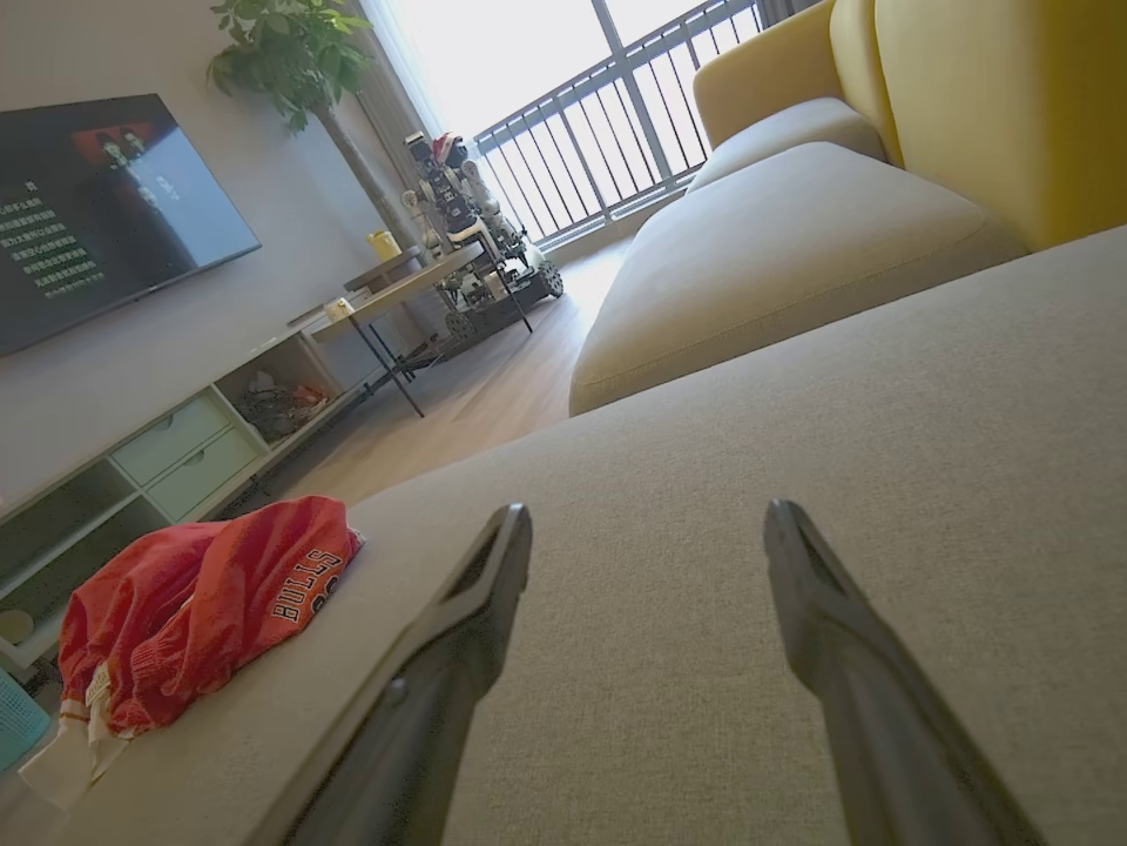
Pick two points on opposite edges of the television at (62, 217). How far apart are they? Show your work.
Physical span ≈ 79.9 cm
Edges: (16, 111), (104, 314)
Span in pixels = sqrt((104 - 16)^2 + (314 - 111)^2) = 221 px
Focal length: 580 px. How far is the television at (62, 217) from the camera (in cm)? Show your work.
Depth = focal length * physical span / span in pixels = 580 * 79.9 / 221 = 209.7 cm
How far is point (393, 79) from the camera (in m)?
3.536
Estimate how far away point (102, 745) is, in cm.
44.8
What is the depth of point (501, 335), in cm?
302.1
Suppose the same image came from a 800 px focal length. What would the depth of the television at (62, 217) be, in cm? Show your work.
Depth = focal length * physical span / span in pixels = 800 * 79.9 / 221 = 289.2 cm
